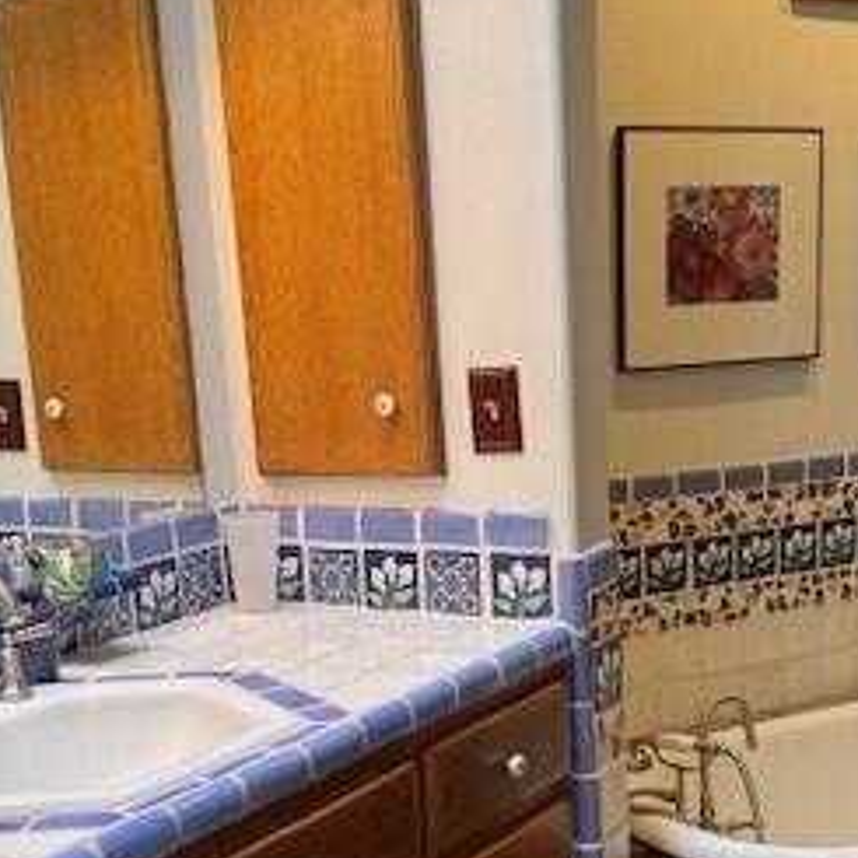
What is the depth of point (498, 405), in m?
2.219
